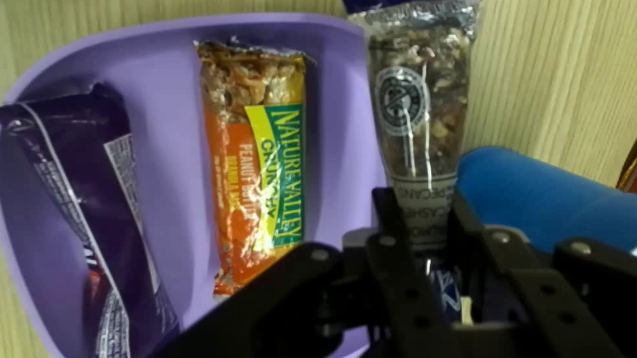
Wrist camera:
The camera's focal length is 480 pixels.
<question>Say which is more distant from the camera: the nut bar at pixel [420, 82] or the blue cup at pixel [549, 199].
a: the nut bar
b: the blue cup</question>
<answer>b</answer>
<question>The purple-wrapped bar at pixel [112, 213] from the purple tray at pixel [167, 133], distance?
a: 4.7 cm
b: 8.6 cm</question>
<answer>a</answer>
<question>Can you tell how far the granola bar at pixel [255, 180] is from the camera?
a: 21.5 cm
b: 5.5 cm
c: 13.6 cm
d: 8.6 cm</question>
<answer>a</answer>
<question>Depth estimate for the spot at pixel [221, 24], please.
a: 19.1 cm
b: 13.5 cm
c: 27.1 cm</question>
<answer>a</answer>
